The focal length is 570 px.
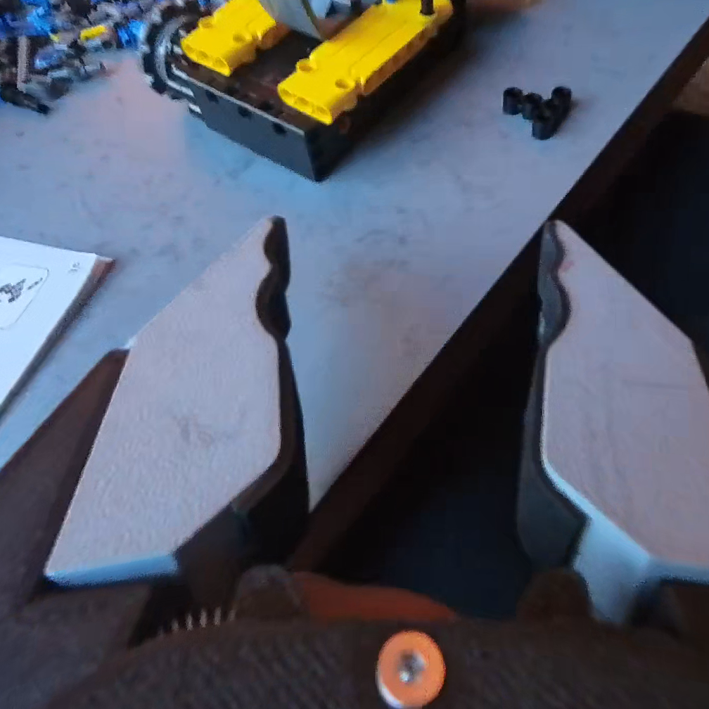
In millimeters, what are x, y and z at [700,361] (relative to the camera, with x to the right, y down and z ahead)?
(54, 1, 83)

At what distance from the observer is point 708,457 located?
7.1cm

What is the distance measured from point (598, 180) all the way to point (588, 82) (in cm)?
4.5

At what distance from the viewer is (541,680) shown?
0.171 ft

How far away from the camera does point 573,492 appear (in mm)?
70

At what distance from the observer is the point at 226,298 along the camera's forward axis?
0.10m

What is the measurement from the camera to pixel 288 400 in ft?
0.28

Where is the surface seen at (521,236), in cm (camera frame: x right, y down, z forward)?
(5.4, -3.9, 17.3)

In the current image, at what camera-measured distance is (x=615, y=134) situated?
18.7 centimetres

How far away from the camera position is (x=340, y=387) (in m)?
0.16

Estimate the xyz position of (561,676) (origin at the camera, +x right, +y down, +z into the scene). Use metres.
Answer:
(0.019, 0.027, 0.052)

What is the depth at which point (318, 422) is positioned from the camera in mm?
157

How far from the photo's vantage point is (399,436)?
0.16m

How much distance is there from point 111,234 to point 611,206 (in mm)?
262
